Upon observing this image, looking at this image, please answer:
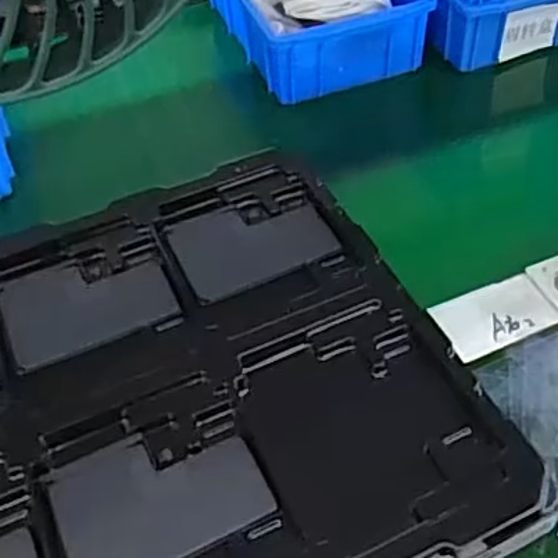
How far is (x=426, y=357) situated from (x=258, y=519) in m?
0.119

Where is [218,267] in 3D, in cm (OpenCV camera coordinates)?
(-3.5, -0.7, 46.7)

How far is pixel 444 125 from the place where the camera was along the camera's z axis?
0.672 meters

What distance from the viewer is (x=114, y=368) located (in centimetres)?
42.3

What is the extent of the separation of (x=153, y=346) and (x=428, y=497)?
6.44 inches

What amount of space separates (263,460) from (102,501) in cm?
7.5

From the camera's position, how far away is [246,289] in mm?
454

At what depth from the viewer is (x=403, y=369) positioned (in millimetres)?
412

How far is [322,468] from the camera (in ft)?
1.244

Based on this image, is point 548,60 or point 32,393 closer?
point 32,393

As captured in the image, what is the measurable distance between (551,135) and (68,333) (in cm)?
48.1

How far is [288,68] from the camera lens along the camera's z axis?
586 millimetres

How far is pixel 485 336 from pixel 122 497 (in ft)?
0.704

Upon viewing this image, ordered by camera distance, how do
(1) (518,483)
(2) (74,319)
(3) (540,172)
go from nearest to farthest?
(1) (518,483), (2) (74,319), (3) (540,172)

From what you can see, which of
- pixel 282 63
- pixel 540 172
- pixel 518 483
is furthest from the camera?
pixel 540 172

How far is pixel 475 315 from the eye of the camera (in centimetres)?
46.2

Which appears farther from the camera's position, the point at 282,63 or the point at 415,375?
the point at 282,63

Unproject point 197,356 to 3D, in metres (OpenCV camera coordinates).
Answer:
(-0.042, 0.040, 0.420)

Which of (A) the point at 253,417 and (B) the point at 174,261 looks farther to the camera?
(B) the point at 174,261

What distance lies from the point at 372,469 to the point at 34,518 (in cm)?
15.5

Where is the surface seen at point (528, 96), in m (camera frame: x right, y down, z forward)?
(0.217, -0.159, 0.675)

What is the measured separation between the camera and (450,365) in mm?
405

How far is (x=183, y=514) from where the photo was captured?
0.369 meters
